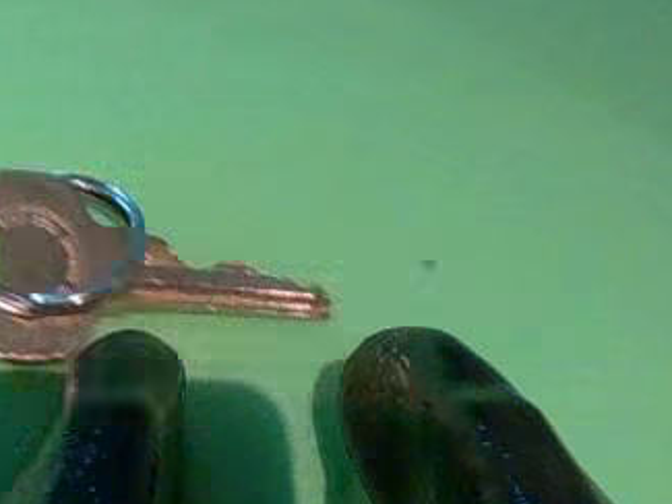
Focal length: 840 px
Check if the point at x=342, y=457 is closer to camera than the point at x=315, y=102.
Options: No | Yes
Yes

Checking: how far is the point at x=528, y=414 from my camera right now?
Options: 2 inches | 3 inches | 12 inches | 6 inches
3 inches

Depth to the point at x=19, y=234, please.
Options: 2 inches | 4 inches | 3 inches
4 inches

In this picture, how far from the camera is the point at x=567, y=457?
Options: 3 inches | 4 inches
3 inches

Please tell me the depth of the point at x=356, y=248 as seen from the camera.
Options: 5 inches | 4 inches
5 inches

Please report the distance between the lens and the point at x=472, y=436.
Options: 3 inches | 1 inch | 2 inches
3 inches

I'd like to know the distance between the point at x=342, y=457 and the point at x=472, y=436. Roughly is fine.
2 inches

